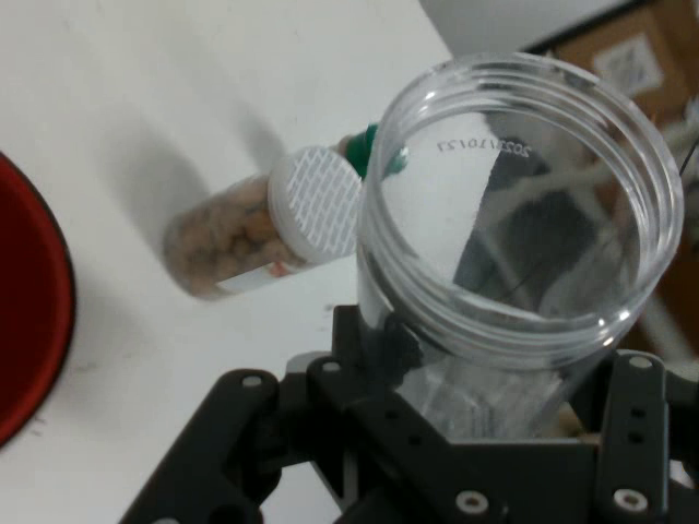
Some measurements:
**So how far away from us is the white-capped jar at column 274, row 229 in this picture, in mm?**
354

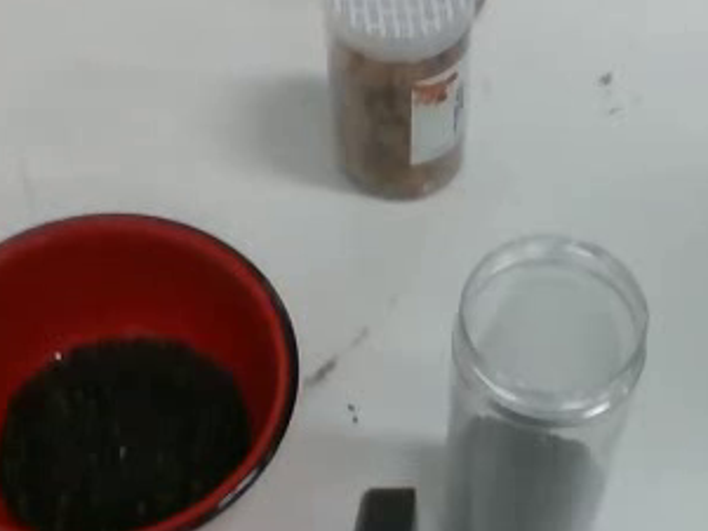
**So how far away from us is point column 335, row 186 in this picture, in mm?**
702

